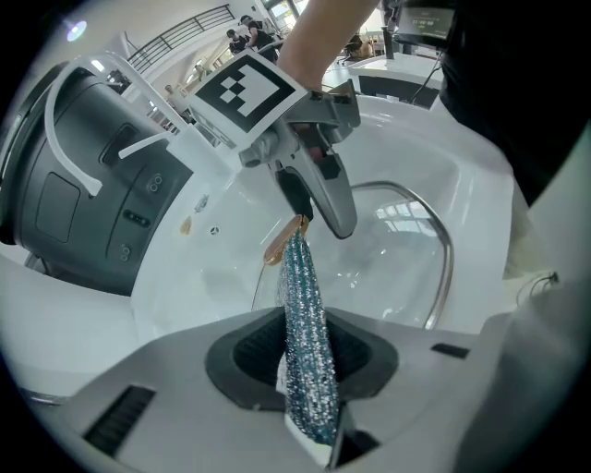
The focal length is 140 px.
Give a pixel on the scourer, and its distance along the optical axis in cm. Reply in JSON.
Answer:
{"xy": [305, 313], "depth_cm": 7.7}

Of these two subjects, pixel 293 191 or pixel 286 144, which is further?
pixel 293 191

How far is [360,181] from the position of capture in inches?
9.79

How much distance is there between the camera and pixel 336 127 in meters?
0.112

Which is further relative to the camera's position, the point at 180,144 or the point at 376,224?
the point at 376,224

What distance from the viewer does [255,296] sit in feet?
0.912

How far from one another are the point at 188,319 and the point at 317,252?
1.041 ft

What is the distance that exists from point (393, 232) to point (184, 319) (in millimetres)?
478

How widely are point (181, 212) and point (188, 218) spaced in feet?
0.107

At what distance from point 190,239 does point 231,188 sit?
125 millimetres

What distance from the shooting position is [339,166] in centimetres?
10.6

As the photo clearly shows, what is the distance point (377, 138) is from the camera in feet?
0.576

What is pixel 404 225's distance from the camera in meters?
0.226

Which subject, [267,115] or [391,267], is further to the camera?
[391,267]

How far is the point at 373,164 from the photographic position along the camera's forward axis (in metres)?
0.210

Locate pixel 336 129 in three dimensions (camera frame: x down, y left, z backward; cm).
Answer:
(-10.5, -3.9, -11.4)

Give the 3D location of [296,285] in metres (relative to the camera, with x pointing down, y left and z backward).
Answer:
(0.036, 0.000, -0.096)

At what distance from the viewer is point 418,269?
7.41 inches
